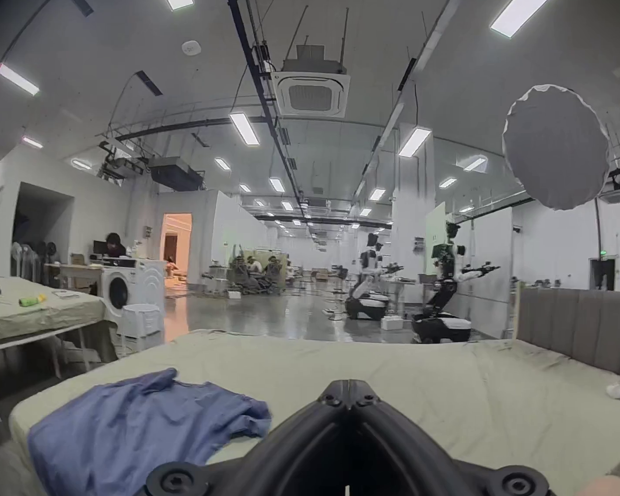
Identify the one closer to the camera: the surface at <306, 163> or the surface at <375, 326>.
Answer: Depth-wise, of the surface at <306, 163> and the surface at <375, 326>, the nearer is the surface at <375, 326>.
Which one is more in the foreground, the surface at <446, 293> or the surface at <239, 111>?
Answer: Out of the surface at <446, 293> and the surface at <239, 111>, closest to the camera is the surface at <446, 293>.
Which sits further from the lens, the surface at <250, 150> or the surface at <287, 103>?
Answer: Comparing the surface at <287, 103> with the surface at <250, 150>, the object at greater depth is the surface at <250, 150>.
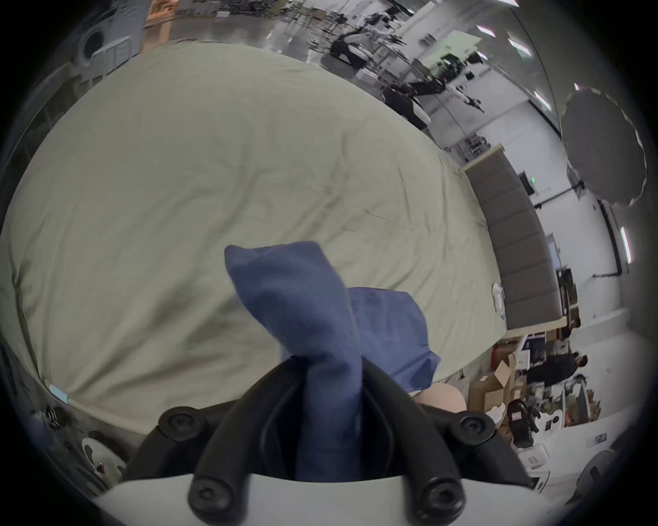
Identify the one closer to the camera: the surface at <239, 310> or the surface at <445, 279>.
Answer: Depth-wise, of the surface at <239, 310> and the surface at <445, 279>, the nearer is the surface at <239, 310>.
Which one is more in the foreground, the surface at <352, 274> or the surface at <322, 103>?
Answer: Out of the surface at <352, 274> and the surface at <322, 103>, closest to the camera is the surface at <352, 274>.
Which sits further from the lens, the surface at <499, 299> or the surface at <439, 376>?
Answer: Comparing the surface at <439, 376> with the surface at <499, 299>, the object at greater depth is the surface at <499, 299>.
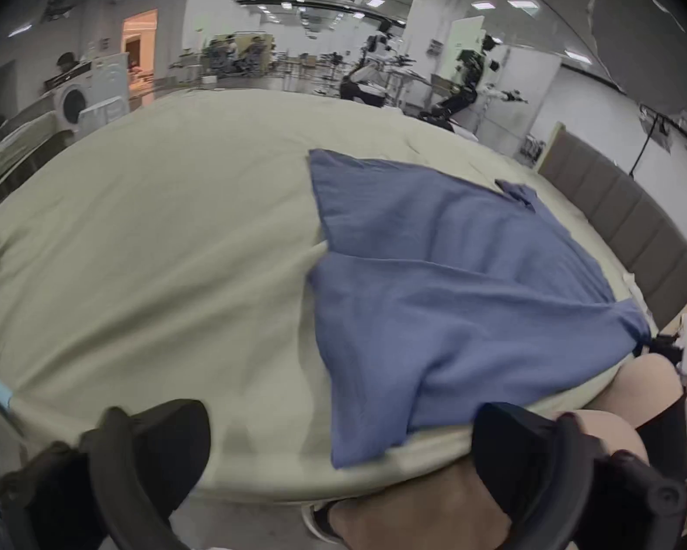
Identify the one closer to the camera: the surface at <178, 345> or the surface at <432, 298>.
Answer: Depth-wise, of the surface at <178, 345> and the surface at <432, 298>, the nearer is the surface at <178, 345>.
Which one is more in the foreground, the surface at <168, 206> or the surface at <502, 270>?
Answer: Out of the surface at <168, 206> and the surface at <502, 270>, closest to the camera is the surface at <168, 206>.
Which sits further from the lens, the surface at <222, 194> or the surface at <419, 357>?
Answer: Comparing the surface at <419, 357> with the surface at <222, 194>, the object at greater depth is the surface at <222, 194>.
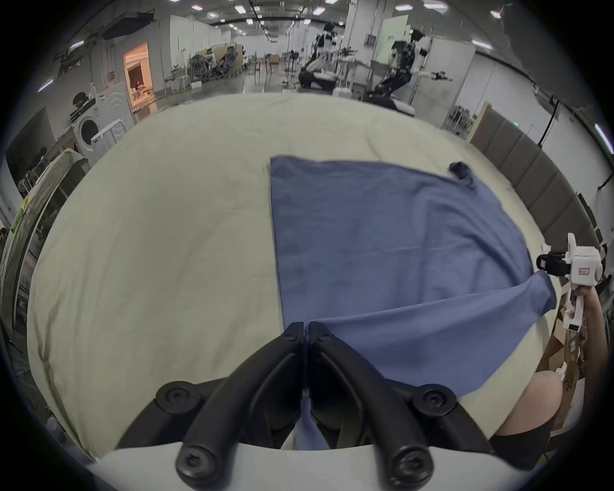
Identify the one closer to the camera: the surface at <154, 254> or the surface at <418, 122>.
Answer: Depth-wise, of the surface at <154, 254> and the surface at <418, 122>, the nearer is the surface at <154, 254>.
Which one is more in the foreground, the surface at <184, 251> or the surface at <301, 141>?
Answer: Out of the surface at <184, 251> and the surface at <301, 141>, closest to the camera is the surface at <184, 251>.
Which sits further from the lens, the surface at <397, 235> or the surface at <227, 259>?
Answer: Comparing the surface at <227, 259> with the surface at <397, 235>, the object at greater depth is the surface at <397, 235>.
